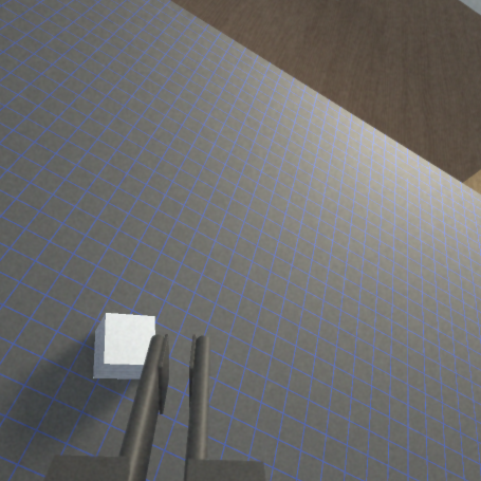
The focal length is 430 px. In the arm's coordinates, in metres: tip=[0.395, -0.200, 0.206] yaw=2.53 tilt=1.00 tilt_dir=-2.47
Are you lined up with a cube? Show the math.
Cube: at (122, 345)
Spot straight below the gripper: (91, 434)
Error right in the picture ≈ 0.004 m
Error up in the picture ≈ 0.043 m
Picture right, in the arm's axes = (cos(yaw), sin(yaw)) = (cos(2.53), sin(2.53)) = (-0.819, 0.574)
Picture up, in the arm's axes = (-sin(yaw), cos(yaw)) = (-0.574, -0.819)
Move = error right × picture right + error up × picture up = 0.004 × (-0.819, 0.574) + 0.043 × (-0.574, -0.819) = (-0.028, -0.033) m
Goal = tip + move = (0.395, -0.200) + (-0.028, -0.033) = (0.367, -0.233) m
Length of the move = √((-0.028)² + (-0.033)²) = 0.043 m
Lined up (within 0.02 m)? 0.043 ≥ 0.02, so no
